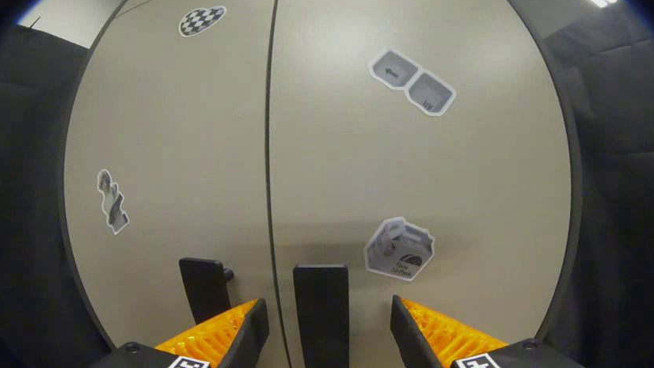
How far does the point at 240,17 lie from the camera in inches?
6.33

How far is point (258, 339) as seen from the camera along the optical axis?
113 mm

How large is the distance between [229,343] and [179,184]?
0.396 ft

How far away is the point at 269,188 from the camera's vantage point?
153mm

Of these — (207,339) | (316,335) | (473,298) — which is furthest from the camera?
(473,298)

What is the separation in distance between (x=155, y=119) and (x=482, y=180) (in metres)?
0.240

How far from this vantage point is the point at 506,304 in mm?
143

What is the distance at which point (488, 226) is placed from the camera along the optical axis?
146 millimetres

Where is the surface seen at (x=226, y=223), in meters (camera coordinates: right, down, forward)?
(-0.065, 0.028, 0.152)

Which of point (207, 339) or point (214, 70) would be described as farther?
point (214, 70)

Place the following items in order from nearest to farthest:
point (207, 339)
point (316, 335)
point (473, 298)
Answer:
1. point (207, 339)
2. point (316, 335)
3. point (473, 298)

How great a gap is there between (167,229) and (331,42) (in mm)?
190

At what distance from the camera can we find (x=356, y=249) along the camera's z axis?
0.488ft

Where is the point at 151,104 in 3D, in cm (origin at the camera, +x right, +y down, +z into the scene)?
(-13.9, -7.4, 15.9)

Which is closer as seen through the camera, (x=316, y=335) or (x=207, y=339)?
(x=207, y=339)

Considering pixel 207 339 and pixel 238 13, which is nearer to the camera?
pixel 207 339

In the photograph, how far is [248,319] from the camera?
109 mm

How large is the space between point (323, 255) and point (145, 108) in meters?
0.188

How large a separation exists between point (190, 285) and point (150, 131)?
0.425 feet

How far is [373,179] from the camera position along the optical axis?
0.150 m

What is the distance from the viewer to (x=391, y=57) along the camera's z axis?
0.506 ft

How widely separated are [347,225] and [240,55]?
0.156 m

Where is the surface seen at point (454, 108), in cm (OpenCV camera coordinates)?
(8.5, -5.9, 15.1)
